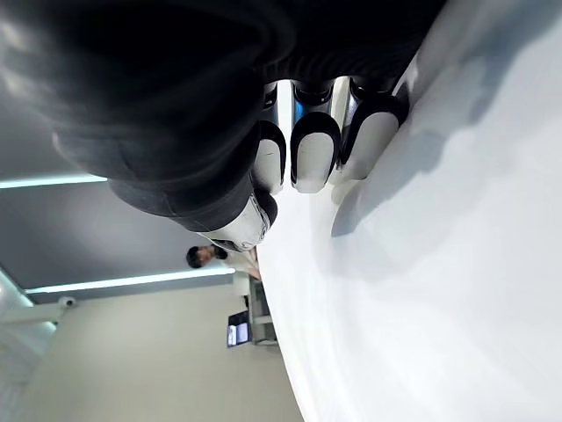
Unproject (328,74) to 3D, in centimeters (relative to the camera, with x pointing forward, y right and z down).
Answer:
(7.6, 1.5, -4.2)

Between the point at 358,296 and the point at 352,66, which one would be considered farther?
the point at 358,296

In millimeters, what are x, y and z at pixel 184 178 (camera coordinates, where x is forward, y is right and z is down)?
(62, -21, -10)

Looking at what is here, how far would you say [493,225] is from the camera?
60mm

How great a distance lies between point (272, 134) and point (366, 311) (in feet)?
0.267

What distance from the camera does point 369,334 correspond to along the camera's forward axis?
11.3cm

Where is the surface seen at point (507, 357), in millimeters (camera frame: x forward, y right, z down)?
(62, 55, 33)

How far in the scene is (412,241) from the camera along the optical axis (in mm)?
84

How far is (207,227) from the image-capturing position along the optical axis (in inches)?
3.34

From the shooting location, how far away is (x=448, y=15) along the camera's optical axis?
69mm

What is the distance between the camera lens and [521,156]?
0.060 metres

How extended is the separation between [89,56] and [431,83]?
88 mm

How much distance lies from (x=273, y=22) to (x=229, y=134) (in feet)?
0.076

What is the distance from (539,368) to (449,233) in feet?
0.114

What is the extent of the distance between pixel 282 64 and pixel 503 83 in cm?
5.3

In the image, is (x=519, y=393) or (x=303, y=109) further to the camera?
(x=303, y=109)

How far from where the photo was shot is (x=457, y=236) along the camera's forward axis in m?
0.069

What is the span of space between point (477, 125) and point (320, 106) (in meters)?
0.048

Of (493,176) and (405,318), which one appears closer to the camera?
(493,176)

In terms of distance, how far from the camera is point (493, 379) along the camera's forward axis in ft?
0.227

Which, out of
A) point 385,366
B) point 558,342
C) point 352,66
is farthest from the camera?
point 385,366

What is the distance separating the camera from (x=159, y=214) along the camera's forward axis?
71 millimetres

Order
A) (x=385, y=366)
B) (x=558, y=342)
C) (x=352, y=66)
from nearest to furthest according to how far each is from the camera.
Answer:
1. (x=558, y=342)
2. (x=352, y=66)
3. (x=385, y=366)
